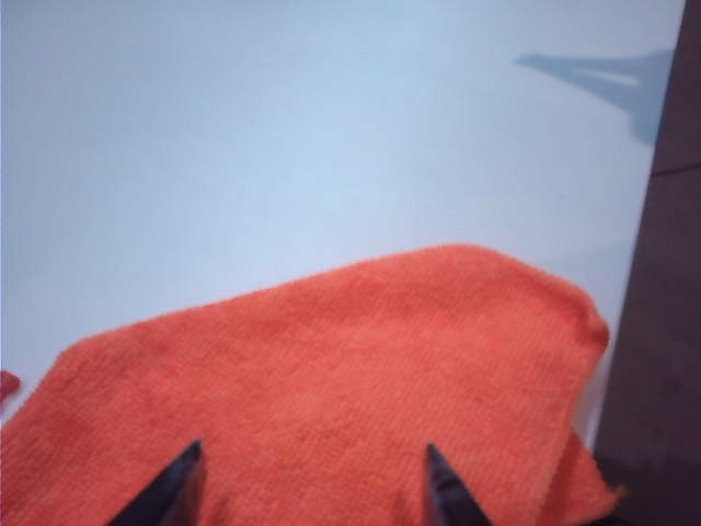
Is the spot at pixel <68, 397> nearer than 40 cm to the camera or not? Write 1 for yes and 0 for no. 1
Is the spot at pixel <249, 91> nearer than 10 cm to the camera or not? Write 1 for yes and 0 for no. 0
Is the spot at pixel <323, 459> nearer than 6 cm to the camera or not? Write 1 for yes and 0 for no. 0
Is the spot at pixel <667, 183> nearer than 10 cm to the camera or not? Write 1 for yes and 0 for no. 0
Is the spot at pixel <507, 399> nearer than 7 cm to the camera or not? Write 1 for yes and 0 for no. 0
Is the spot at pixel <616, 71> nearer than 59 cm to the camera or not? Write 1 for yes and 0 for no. 1
